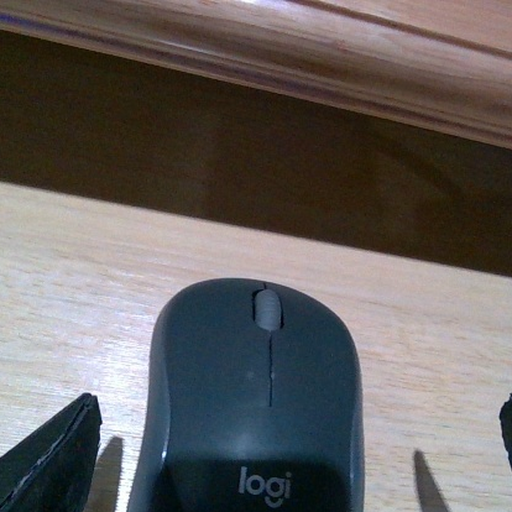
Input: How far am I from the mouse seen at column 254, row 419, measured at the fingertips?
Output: 0.011 m
